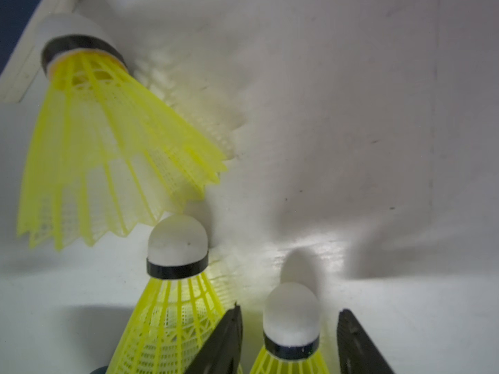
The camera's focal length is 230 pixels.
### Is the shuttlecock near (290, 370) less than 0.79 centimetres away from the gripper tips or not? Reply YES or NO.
NO

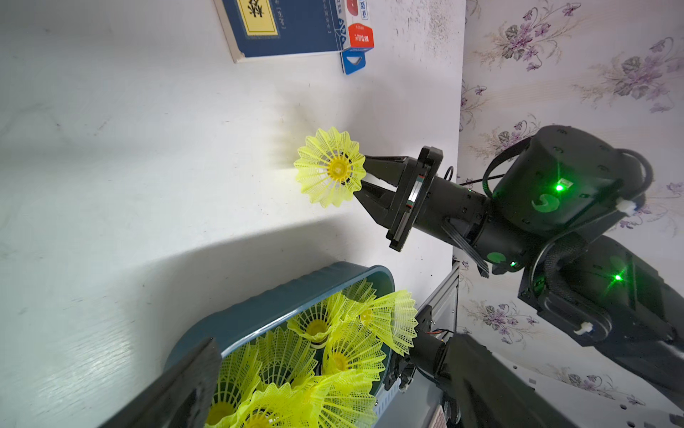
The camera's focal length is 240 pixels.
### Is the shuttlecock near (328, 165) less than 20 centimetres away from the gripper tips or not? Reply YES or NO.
YES

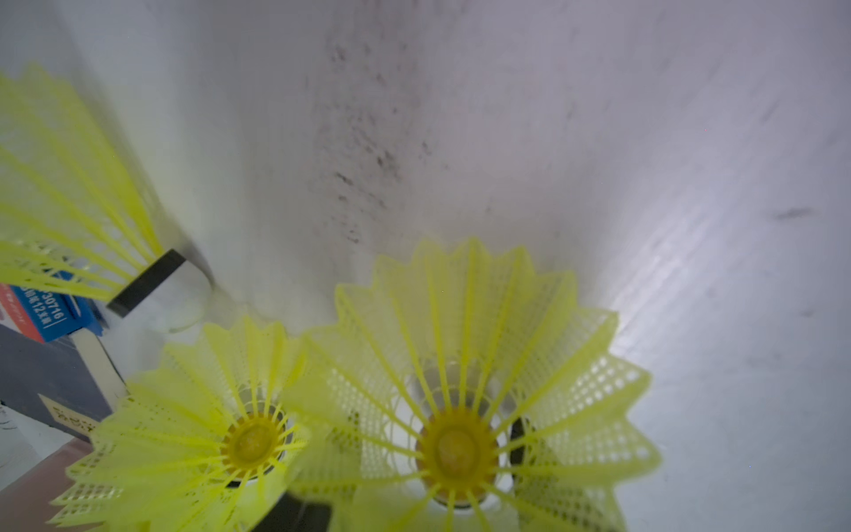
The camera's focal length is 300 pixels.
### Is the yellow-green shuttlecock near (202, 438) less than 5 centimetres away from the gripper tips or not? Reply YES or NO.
NO

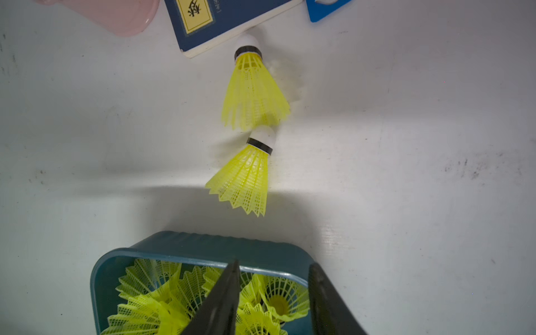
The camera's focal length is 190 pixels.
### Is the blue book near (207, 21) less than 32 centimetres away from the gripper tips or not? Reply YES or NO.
YES

